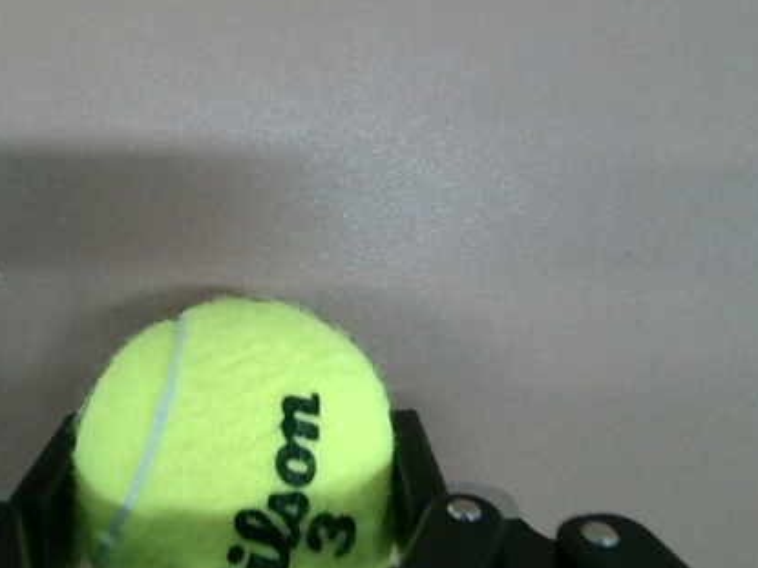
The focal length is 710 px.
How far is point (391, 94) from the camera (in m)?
0.171
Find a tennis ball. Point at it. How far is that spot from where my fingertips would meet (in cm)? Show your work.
Where the fingertips would meet: at (242, 448), depth ≈ 16.4 cm
Tennis ball: at (234, 444), depth ≈ 12.1 cm
Forward = object depth − fingertip depth = 12.1 − 16.4 = -4.3 cm
Right of the fingertips ≈ 0.1 cm
Down from the fingertips ≈ -1.6 cm
Total distance = √(forward² + right² + down²) = √((-4.3)² + 0.1² + (-1.6)²) = 4.6 cm
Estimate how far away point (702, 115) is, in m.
0.179
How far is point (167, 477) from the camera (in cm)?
11.9
